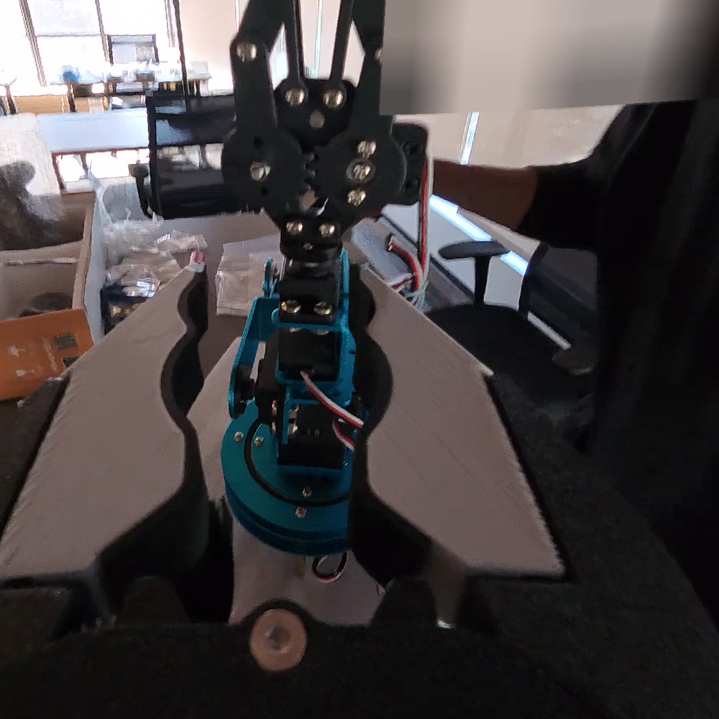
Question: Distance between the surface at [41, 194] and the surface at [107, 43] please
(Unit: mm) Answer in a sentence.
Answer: Between the surface at [41, 194] and the surface at [107, 43], the distance is 4877 mm.

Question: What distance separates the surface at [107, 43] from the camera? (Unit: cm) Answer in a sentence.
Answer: The estimated depth of the surface at [107, 43] from the camera is 413.9 cm.

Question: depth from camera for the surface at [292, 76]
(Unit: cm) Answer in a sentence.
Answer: The estimated depth of the surface at [292, 76] from the camera is 12.9 cm.

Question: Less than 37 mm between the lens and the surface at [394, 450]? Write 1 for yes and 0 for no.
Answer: 0

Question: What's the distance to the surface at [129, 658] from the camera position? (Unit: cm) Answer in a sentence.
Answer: Looking through the camera, the surface at [129, 658] is about 5.0 cm away.

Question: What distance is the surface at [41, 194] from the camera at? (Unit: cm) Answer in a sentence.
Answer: Seen from the camera, the surface at [41, 194] lies at a depth of 59.2 cm.

